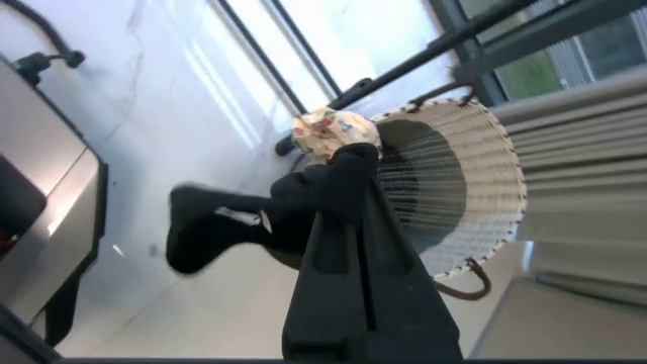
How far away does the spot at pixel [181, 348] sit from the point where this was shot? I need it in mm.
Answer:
Somewhere near 796 mm.
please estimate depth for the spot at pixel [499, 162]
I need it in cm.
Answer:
Maybe 75.7 cm.
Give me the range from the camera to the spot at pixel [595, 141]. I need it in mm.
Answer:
Approximately 946 mm.
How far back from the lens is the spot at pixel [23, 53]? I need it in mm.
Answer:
Its depth is about 664 mm.
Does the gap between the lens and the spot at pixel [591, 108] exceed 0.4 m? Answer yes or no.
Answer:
yes
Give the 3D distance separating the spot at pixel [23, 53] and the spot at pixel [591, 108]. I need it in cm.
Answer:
~140.2 cm
